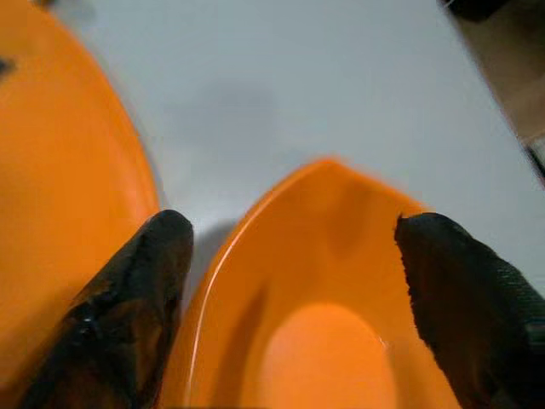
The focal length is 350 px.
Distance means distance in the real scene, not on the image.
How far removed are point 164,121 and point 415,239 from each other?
0.14 meters

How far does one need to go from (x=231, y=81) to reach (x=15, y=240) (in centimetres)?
13.9

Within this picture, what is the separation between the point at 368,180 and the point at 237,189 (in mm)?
69

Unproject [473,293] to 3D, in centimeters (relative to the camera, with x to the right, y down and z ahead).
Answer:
(4.0, 1.9, 7.0)

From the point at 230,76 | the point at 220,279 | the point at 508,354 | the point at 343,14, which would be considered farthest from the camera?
the point at 343,14

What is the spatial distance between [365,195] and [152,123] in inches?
4.37

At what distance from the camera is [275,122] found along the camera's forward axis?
218 millimetres

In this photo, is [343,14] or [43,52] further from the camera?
[343,14]

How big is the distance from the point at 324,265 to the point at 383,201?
46 mm

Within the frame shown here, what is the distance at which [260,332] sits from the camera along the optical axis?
0.17 meters

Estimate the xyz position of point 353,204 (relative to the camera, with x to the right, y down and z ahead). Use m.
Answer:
(0.039, 0.002, 0.166)

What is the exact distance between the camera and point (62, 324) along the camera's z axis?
2.43 inches

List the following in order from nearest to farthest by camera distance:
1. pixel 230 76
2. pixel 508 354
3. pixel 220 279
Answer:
1. pixel 508 354
2. pixel 220 279
3. pixel 230 76

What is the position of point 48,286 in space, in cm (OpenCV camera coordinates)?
(-8.5, 3.3, 13.2)

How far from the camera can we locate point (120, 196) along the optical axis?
0.15 metres

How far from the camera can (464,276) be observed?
72 mm

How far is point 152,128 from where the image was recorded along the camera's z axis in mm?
173

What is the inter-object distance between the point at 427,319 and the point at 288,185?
70 mm

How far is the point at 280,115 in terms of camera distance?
222 millimetres

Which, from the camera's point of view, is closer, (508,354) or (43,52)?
(508,354)

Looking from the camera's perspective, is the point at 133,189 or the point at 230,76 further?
the point at 230,76

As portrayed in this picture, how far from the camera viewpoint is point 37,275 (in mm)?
132

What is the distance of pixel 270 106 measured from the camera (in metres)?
0.22
